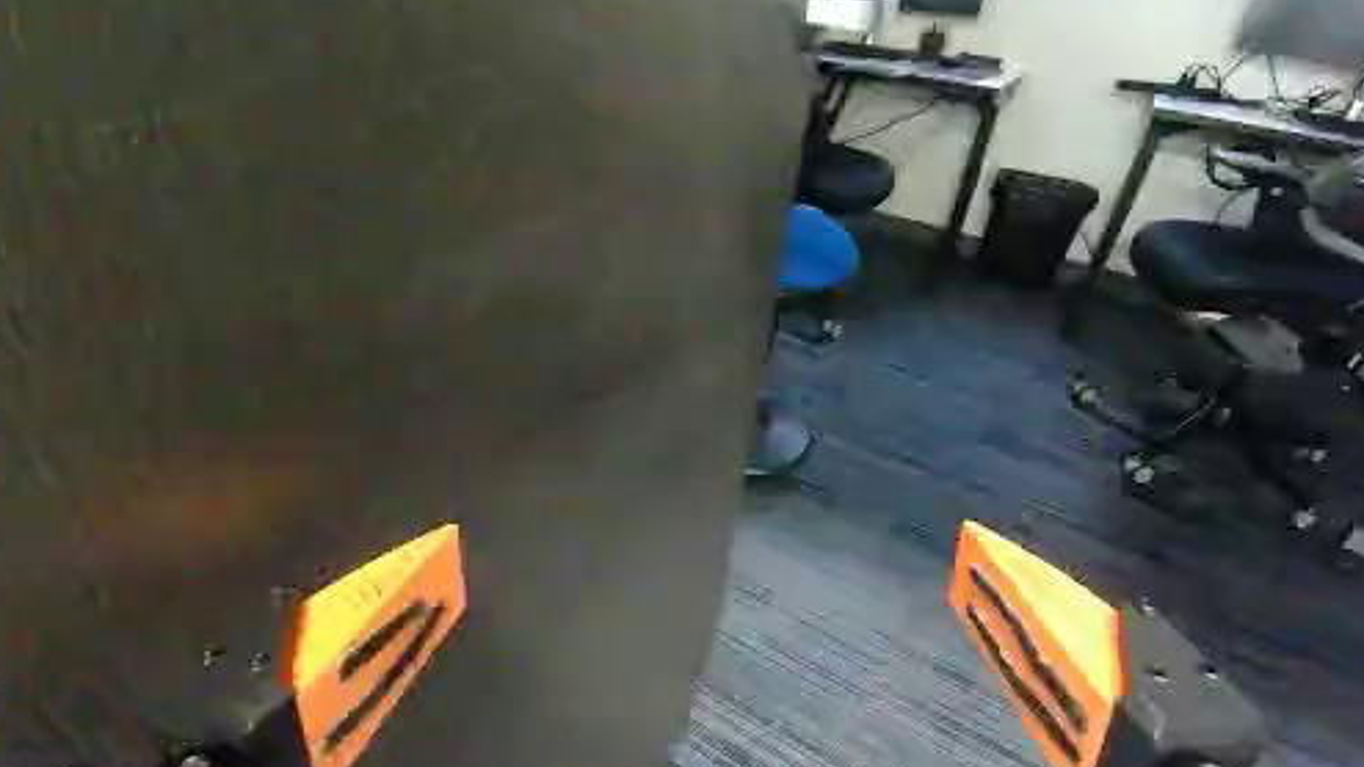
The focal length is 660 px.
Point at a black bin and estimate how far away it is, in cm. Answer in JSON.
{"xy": [1039, 211], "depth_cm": 251.6}
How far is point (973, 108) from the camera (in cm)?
269.8
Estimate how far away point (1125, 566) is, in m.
1.397
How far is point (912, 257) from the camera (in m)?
2.801
